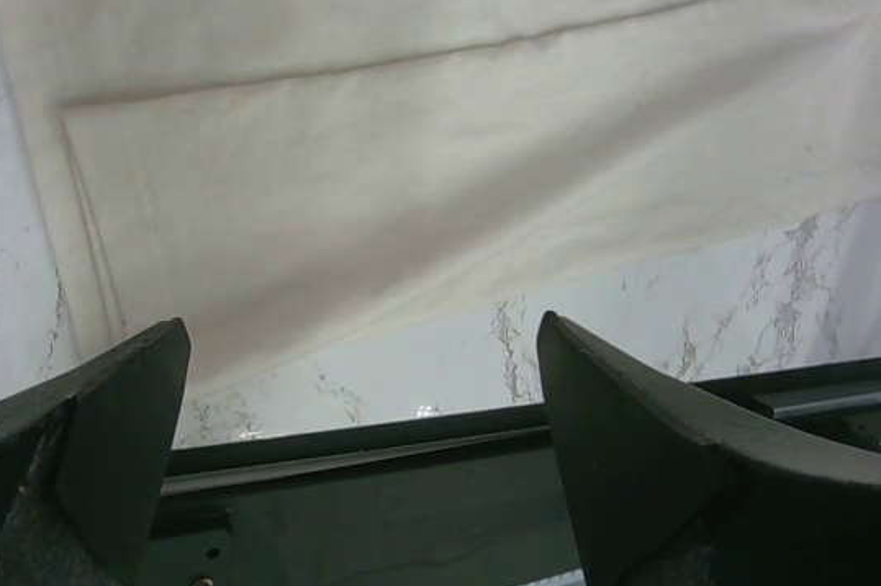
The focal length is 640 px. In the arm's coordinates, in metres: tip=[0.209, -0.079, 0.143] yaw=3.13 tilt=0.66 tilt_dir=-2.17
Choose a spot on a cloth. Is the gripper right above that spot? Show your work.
Cloth: pixel (329, 200)
Going straight down, the gripper lands at: (232, 196)
Gap right in the picture ≈ 0.044 m
Gap up in the picture ≈ -0.006 m
Picture right, in the arm's axes = (cos(yaw), sin(yaw)) = (cos(3.13), sin(3.13)) = (-1.000, 0.012)
Picture up, in the arm's axes = (-sin(yaw), cos(yaw)) = (-0.012, -1.000)
Move = gap right × picture right + gap up × picture up = 0.044 × (-1.000, 0.012) + (-0.006) × (-0.012, -1.000) = (-0.044, 0.007) m
Target = tip + move = (0.209, -0.079) + (-0.044, 0.007) = (0.165, -0.072) m
Length of the move = √((-0.044)² + 0.007²) = 0.045 m
Lined up (within 0.02 m)? 0.045 ≥ 0.02, so no
